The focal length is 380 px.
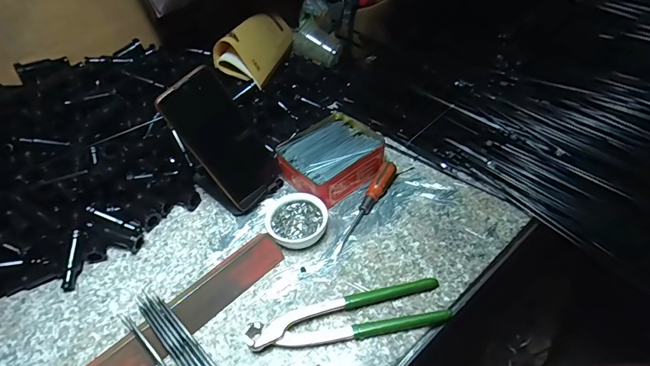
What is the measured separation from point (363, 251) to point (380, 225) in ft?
0.145

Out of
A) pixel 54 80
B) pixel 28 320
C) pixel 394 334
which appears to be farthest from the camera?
pixel 54 80

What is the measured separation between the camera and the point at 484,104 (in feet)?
1.725

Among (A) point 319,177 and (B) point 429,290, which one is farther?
(A) point 319,177

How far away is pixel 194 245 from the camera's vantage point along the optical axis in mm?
462

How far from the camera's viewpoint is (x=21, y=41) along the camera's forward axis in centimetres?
51.9

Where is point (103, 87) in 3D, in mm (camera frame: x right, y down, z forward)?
(-315, -135, 528)

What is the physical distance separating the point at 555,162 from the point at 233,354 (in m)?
0.428

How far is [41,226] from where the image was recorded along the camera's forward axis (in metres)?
0.440

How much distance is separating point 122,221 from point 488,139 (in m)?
0.485

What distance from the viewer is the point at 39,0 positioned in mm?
512

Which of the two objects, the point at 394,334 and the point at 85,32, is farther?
the point at 85,32

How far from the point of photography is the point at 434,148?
53.8 cm

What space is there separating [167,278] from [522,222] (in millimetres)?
422

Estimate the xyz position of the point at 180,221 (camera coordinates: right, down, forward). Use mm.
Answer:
(-191, 51, 490)

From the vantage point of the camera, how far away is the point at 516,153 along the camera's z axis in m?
0.490

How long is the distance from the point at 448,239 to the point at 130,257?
385 mm

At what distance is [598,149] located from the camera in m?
0.455

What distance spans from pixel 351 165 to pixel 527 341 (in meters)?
0.666

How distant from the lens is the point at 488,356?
837mm

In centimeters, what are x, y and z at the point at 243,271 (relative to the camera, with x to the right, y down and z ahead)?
(-9.1, 9.9, 41.8)

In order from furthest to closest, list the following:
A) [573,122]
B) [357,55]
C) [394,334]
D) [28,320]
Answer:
[357,55] > [573,122] > [28,320] > [394,334]

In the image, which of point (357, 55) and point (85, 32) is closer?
point (85, 32)
